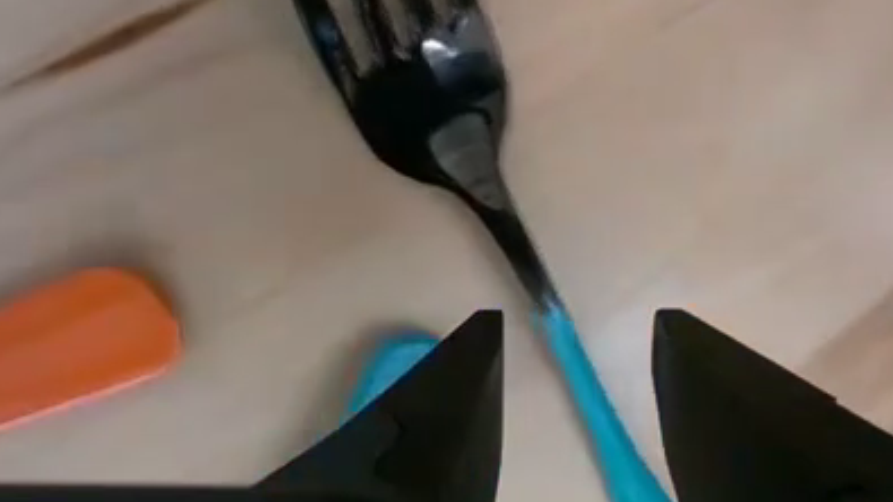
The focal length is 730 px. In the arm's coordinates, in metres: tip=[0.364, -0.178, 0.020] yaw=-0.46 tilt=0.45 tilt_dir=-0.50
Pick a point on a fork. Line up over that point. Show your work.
Fork: at (423, 98)
Going straight down, the gripper lands at: (504, 271)
Gap right in the image ≈ -0.014 m
Gap up in the image ≈ 0.032 m
Image right, in the arm's axes = (cos(yaw), sin(yaw)) = (cos(-0.46), sin(-0.46)) = (0.896, -0.444)
Image up, in the arm's axes = (-sin(yaw), cos(yaw)) = (0.444, 0.896)
Move = gap right × image right + gap up × image up = -0.014 × (0.896, -0.444) + 0.032 × (0.444, 0.896) = (0.002, 0.035) m
Goal = tip + move = (0.364, -0.178) + (0.002, 0.035) = (0.366, -0.143) m
Distance to move = √(0.002² + 0.035²) = 0.035 m
Lined up before the move (within 0.02 m)? 0.035 ≥ 0.02, so no
